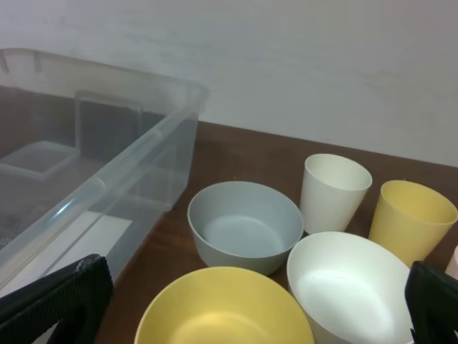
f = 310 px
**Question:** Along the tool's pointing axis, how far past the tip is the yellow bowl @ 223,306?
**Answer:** 119 millimeters or so.

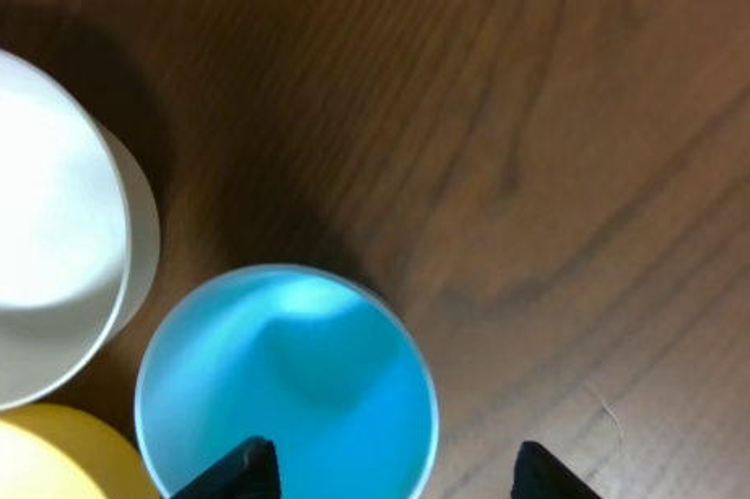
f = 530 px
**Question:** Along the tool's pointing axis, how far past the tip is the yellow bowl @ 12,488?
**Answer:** 95 millimeters or so.

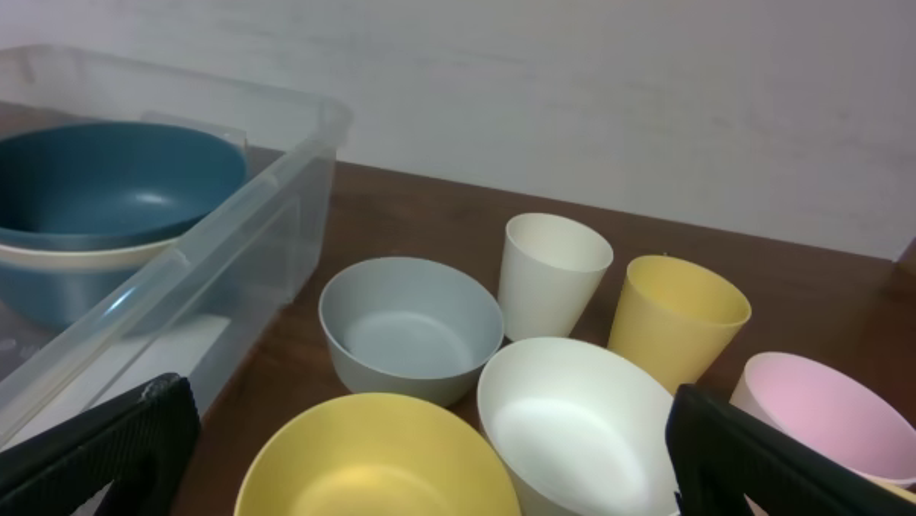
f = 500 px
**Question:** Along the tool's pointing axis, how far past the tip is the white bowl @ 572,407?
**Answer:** 174 millimeters or so.

